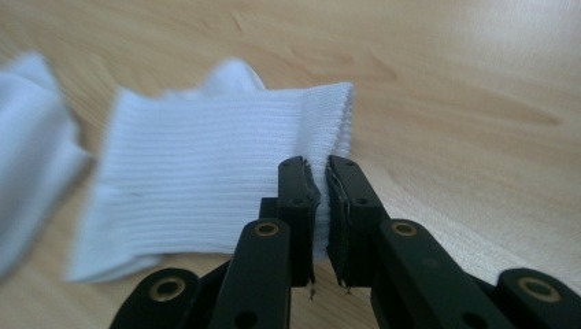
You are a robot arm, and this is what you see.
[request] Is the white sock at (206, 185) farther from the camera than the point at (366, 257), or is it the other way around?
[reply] white sock at (206, 185)
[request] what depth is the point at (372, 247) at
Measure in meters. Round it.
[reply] 0.08
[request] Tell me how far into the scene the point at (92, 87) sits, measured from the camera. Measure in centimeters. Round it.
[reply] 19
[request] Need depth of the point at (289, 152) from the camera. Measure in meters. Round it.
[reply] 0.12
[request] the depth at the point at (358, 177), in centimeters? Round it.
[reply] 9
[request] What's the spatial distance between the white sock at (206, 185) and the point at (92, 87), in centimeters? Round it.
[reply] 13
